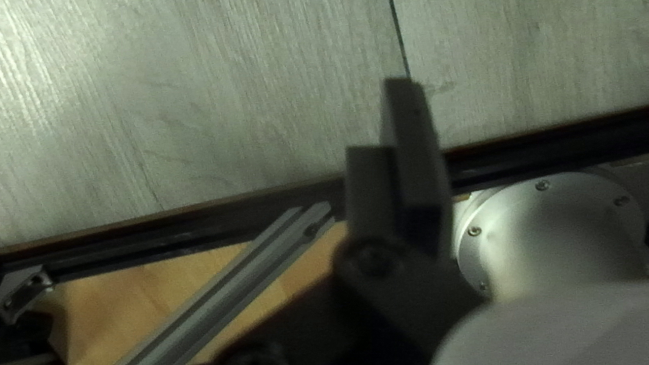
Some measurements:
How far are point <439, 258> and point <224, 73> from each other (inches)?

approximately 13.8 inches

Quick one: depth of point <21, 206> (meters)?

approximately 0.519 meters

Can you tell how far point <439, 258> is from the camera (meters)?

approximately 0.121 meters

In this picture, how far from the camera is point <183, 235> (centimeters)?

approximately 52.2 centimeters

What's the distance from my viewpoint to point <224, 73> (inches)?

approximately 17.9 inches

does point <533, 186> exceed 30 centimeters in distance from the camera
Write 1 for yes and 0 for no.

1

